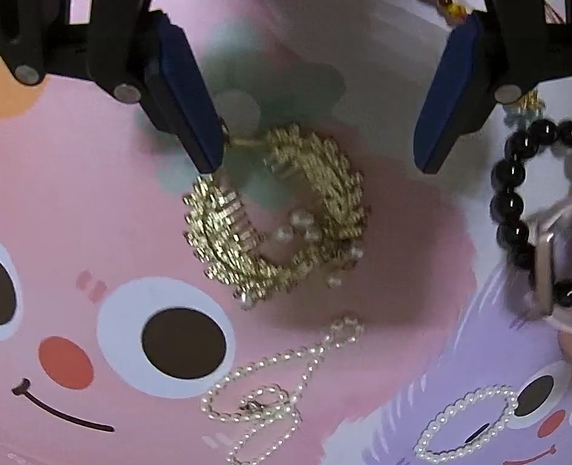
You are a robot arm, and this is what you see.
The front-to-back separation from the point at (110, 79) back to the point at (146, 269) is 7.9 cm.
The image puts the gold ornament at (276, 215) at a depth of 15.0 cm.
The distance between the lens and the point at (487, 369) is 19.2 cm.
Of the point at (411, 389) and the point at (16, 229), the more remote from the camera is the point at (411, 389).
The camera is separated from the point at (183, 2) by 12.0 cm.
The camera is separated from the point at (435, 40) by 13.3 cm.
